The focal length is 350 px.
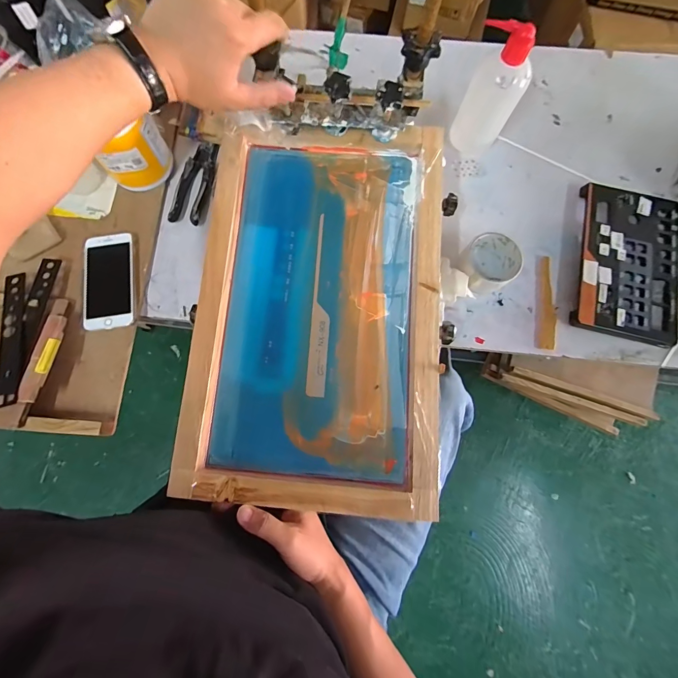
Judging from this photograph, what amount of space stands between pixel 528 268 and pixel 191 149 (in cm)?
60.9

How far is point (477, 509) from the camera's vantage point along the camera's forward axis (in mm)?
1131

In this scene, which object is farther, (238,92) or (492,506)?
(492,506)

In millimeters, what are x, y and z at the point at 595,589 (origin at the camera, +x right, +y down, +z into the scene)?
(777, 761, 1118)

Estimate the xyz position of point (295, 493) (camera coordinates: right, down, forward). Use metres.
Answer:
(-0.050, 0.172, 0.392)

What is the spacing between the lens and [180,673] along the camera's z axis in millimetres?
199

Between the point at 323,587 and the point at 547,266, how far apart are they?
56.0 cm

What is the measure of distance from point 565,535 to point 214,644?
4.184 feet

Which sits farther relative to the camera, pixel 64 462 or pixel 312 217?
pixel 64 462

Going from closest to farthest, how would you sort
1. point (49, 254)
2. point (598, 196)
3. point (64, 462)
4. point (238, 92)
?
point (238, 92) → point (49, 254) → point (598, 196) → point (64, 462)

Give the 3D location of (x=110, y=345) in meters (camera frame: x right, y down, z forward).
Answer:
(-0.344, 0.009, 0.506)

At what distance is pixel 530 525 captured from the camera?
3.717ft

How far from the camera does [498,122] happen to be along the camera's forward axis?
1.835ft

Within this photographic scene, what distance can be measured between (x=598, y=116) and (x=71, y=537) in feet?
3.085

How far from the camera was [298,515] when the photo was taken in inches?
15.85

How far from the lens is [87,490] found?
3.544 ft

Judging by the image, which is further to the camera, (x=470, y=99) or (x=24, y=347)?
(x=470, y=99)

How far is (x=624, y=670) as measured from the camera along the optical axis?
1104 mm

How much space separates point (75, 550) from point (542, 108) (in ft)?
2.905

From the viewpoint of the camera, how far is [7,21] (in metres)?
0.553

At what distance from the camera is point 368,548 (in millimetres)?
496

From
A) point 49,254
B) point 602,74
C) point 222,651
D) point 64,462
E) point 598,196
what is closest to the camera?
point 222,651

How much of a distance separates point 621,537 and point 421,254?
1284 millimetres
